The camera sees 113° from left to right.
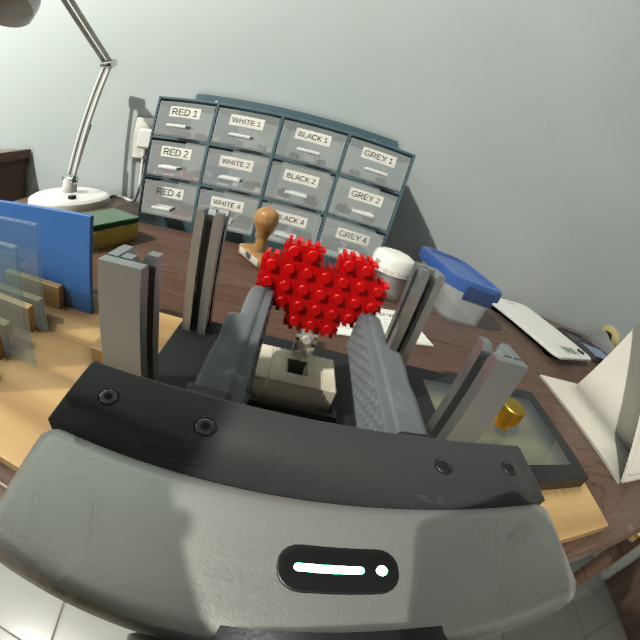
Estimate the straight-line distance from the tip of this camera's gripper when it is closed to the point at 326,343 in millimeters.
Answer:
139

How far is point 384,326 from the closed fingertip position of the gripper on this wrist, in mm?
212

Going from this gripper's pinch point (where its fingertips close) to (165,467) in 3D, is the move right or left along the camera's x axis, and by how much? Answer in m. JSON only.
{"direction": "left", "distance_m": 0.022}

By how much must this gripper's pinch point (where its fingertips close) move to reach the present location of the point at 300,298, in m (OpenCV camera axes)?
(-0.005, -0.009, -0.008)

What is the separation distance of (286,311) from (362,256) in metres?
0.042

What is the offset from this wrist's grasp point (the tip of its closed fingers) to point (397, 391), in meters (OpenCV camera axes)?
(0.029, 0.025, -0.050)

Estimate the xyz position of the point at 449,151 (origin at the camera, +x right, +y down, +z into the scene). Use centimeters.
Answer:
(24.9, -32.4, 53.4)

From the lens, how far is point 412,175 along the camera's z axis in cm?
56.0

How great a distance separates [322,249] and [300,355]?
0.172ft

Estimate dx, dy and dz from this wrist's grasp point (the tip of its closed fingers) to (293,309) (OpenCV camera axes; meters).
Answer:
(-0.008, -0.004, -0.006)

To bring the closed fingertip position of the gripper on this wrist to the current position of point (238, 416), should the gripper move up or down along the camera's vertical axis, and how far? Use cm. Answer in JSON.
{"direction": "down", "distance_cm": 2.0}

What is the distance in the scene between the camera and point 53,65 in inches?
15.47

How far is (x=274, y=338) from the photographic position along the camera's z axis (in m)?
0.220

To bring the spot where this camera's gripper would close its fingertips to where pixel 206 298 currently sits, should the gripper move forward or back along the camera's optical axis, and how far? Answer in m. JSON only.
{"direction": "forward", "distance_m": 0.034}

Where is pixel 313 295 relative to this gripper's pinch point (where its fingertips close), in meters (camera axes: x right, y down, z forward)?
(0.001, -0.010, -0.009)

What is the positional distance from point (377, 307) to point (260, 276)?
0.054 metres

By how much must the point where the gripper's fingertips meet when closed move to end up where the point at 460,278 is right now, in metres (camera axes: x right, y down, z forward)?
(0.187, -0.053, 0.243)

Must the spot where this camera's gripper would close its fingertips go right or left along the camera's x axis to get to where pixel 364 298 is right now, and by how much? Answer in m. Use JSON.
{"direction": "right", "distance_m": 0.024}

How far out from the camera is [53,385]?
5.52 inches

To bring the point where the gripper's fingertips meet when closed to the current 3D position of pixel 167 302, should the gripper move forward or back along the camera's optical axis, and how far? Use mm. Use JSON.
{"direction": "forward", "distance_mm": 118}
